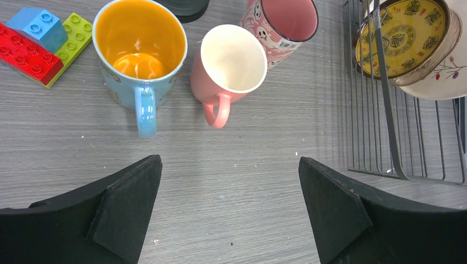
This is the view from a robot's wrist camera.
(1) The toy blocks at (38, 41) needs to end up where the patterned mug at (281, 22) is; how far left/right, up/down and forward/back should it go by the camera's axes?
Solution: right: 26.6 cm; up: 5.8 cm; forward: 8.4 cm
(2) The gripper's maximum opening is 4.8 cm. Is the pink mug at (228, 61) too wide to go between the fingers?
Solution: yep
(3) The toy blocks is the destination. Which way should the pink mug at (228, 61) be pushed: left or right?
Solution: left
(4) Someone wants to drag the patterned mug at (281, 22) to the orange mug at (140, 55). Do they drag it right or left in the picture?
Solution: left
